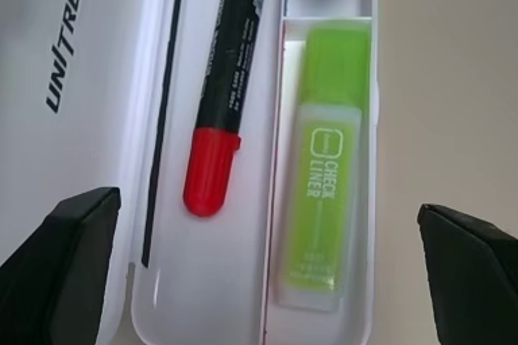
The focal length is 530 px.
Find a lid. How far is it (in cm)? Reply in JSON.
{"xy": [41, 121], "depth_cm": 16.3}
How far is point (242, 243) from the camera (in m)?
0.202
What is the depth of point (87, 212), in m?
0.105
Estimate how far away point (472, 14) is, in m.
0.217
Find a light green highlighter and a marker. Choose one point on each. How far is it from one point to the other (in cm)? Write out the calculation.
Light green highlighter: pixel (313, 276), depth ≈ 18.8 cm
Marker: pixel (215, 138), depth ≈ 20.5 cm
Offset in the image plane ≈ 6.2 cm
Depth offset = 20.5 − 18.8 = 1.7 cm
Distance = √(offset in the image plane² + depth offset²) = √(6.2² + 1.7²) = 6.4 cm
